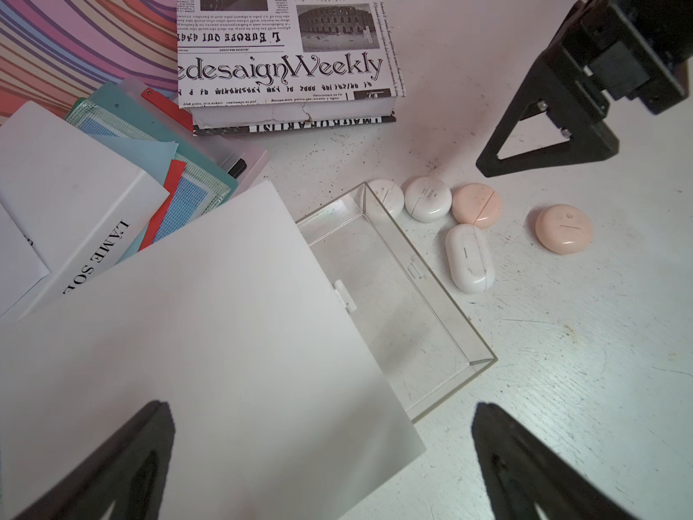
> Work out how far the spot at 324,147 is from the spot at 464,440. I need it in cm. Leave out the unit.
32.4
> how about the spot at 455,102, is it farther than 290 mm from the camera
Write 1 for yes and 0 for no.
1
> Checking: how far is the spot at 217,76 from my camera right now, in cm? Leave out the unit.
30.8
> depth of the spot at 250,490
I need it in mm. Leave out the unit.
118
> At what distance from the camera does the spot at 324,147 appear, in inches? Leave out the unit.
14.4
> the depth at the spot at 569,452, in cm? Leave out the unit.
24.2
